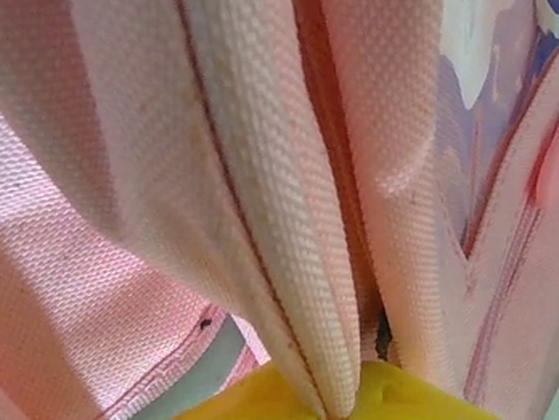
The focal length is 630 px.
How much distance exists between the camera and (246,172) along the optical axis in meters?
0.066

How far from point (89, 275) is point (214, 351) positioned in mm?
33

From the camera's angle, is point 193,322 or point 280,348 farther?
point 193,322

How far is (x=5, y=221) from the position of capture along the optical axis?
0.094 metres

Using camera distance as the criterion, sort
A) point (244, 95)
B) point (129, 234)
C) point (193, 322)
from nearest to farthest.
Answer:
point (244, 95), point (129, 234), point (193, 322)

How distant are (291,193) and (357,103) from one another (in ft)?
0.054

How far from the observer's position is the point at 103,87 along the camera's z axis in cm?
7.0

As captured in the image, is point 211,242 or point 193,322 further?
point 193,322

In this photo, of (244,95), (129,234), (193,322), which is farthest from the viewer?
(193,322)

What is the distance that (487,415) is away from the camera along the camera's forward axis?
0.243 feet

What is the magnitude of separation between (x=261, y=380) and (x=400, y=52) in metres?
0.046

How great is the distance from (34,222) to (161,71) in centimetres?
4.3

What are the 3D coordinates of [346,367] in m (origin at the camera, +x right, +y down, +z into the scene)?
(0.008, 0.019, 0.077)

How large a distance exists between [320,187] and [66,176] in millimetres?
33

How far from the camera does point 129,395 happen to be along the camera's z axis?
116 mm

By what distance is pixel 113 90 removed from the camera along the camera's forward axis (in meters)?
0.069

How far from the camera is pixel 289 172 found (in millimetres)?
68

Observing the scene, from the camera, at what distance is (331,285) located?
0.075 meters

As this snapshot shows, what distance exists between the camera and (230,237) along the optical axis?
0.070 metres

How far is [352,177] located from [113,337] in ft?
0.176

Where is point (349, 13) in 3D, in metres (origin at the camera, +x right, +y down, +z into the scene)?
(0.008, -0.023, 0.072)

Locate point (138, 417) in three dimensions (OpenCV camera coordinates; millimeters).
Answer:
(-25, 37, 118)
